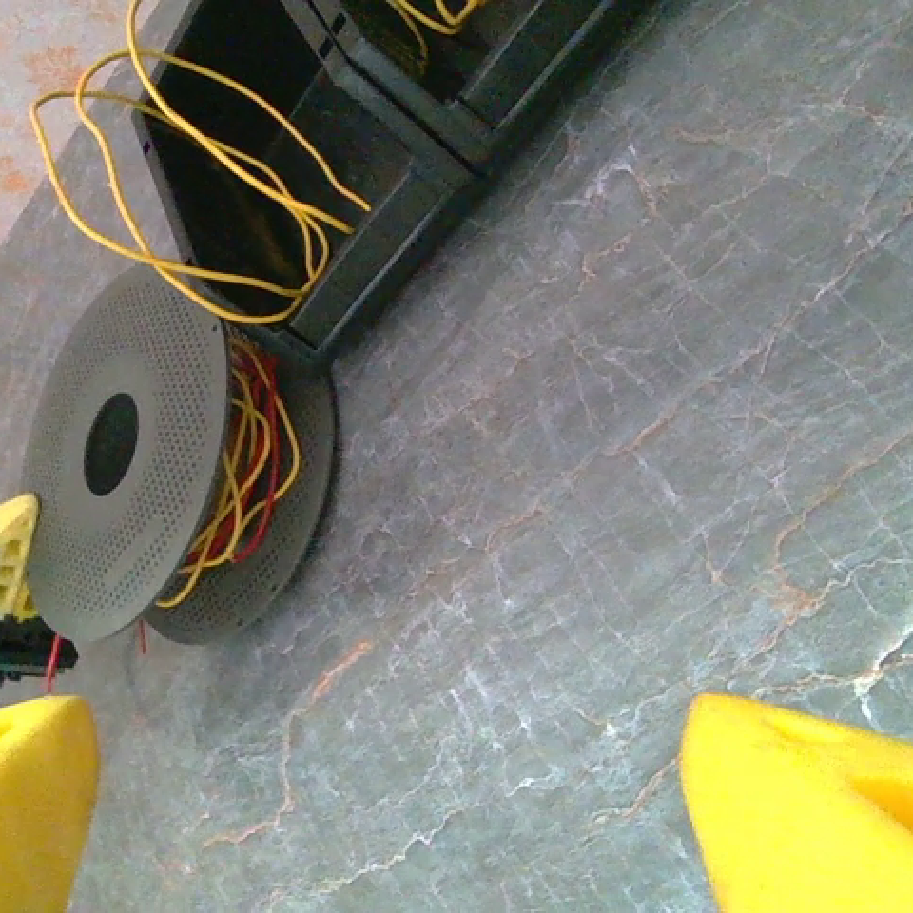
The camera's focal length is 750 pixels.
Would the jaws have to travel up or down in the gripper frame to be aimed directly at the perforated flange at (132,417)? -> Move down.
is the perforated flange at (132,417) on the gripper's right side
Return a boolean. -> False
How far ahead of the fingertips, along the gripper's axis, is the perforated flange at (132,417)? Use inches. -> Looks like 11.4 inches.
